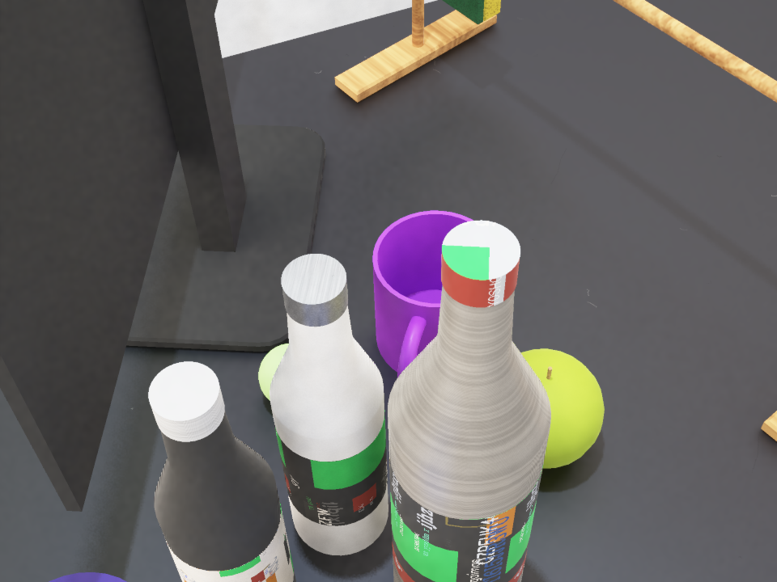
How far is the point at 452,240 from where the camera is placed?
1.376ft

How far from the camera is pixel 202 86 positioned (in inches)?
26.63

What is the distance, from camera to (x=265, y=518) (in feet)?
1.72

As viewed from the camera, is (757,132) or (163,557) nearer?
(163,557)

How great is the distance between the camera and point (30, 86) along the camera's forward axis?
1.548 ft

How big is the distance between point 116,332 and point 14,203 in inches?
6.29

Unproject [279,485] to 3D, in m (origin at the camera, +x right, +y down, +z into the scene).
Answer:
(-0.069, 0.124, 0.692)

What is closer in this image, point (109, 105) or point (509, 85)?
point (109, 105)

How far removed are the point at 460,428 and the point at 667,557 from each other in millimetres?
253

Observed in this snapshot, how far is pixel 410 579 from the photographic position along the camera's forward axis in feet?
1.95

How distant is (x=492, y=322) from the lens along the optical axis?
0.43 meters

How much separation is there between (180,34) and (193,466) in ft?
0.93

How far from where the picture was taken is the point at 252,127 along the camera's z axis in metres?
0.88

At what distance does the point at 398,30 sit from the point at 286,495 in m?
0.47

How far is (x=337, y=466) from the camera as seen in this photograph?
0.58 metres

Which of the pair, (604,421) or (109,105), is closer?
(109,105)

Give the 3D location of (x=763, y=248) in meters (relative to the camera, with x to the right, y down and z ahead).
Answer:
(0.278, -0.031, 0.807)

